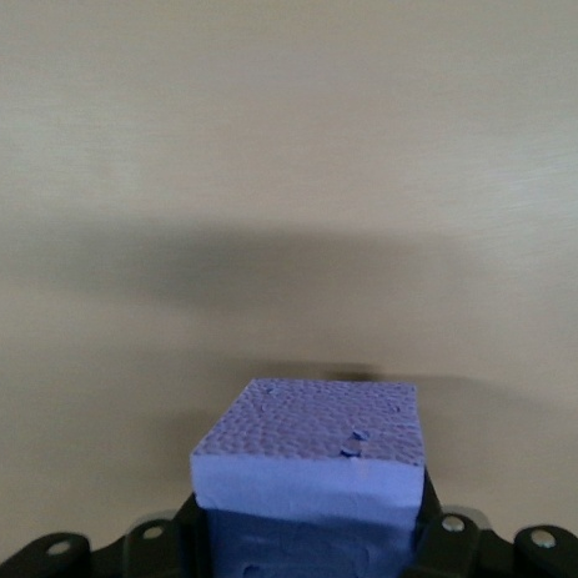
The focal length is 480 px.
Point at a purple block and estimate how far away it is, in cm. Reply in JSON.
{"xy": [307, 473], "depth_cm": 11.1}
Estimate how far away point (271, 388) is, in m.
0.156
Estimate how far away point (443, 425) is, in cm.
20.7
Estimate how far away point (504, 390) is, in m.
0.202
